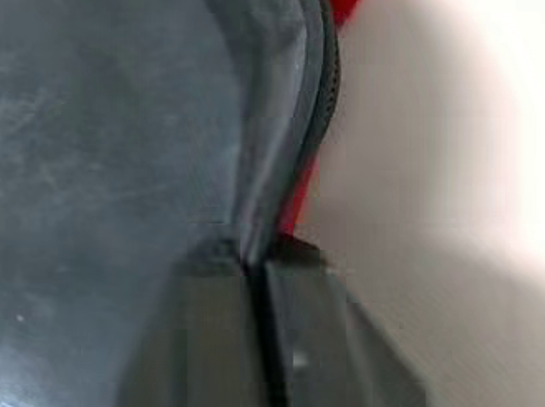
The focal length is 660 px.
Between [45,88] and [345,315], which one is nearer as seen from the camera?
[345,315]

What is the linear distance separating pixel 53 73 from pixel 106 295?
0.047 meters

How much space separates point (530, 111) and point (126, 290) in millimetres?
73

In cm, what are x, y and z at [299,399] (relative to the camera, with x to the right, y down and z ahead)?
(0.2, 1.9, 6.5)

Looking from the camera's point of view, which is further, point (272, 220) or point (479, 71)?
point (479, 71)

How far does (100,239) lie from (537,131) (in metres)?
0.074

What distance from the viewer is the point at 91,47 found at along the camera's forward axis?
12.0cm

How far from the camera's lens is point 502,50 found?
0.120 metres

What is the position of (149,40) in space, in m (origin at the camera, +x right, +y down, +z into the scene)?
(-0.022, -0.030, 0.116)

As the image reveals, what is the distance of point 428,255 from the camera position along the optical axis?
107 mm

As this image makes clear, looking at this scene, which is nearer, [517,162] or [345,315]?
[345,315]

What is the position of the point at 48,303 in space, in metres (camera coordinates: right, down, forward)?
(-0.036, 0.016, 0.101)

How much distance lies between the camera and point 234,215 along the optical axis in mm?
96

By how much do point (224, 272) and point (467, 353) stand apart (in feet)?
0.143

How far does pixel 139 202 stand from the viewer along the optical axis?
10.3cm

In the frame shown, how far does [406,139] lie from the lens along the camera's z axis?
4.58 inches

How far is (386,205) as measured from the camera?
0.112 meters

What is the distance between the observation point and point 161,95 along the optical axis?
0.361 feet

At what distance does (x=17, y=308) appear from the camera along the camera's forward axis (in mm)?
102

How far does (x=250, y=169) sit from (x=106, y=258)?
0.089ft
